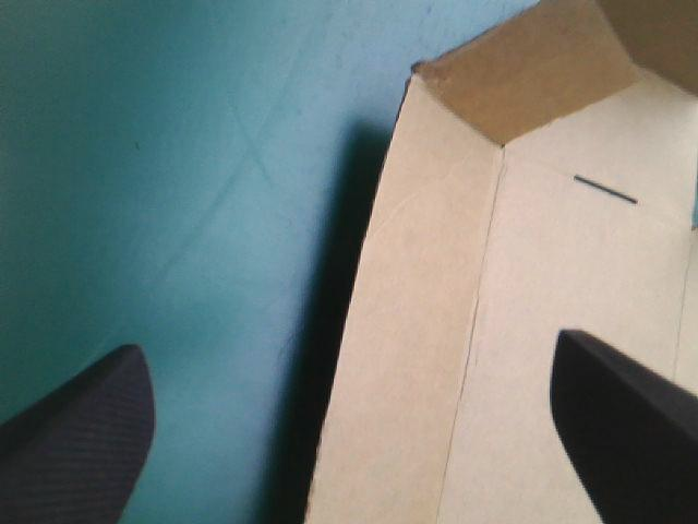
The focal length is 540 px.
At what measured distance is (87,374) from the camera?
10.0cm

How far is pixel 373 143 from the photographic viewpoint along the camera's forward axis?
0.306 meters

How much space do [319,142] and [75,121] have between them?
11.7 cm

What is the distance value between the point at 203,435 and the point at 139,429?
0.510 ft

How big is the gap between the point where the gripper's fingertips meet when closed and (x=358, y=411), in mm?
160

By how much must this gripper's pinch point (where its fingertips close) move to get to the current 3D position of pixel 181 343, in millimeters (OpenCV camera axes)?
(-78, 19, 134)

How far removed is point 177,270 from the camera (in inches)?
10.13

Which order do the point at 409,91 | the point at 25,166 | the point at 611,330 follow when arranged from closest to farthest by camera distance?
the point at 25,166 → the point at 409,91 → the point at 611,330

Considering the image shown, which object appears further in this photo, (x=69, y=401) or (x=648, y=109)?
(x=648, y=109)

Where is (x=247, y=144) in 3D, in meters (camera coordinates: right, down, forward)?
(-0.050, -0.046, 0.276)

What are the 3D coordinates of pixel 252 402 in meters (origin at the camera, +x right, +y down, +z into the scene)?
(-0.045, 0.082, 0.266)

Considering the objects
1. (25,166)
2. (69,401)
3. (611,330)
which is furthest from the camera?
(611,330)

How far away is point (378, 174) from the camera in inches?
12.04

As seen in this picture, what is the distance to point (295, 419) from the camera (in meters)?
0.274

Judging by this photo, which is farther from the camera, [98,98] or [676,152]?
[676,152]

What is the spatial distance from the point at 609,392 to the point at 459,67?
22.2 centimetres

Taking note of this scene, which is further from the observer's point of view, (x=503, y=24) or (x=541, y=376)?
(x=541, y=376)

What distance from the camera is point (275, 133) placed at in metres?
0.283

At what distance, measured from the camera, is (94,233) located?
0.802 ft

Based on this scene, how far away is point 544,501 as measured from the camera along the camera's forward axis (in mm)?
332

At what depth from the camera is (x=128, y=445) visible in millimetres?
107

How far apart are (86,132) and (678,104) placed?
1.338 feet

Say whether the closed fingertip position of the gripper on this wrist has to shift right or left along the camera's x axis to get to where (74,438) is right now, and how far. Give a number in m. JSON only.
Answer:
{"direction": "left", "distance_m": 0.046}

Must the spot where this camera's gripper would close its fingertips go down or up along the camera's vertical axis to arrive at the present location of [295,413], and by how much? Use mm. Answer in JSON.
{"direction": "down", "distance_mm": 59}

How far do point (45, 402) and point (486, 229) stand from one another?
0.278 m

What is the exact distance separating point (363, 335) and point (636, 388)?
187 millimetres

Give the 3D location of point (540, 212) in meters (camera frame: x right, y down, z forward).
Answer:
(0.126, -0.015, 0.349)
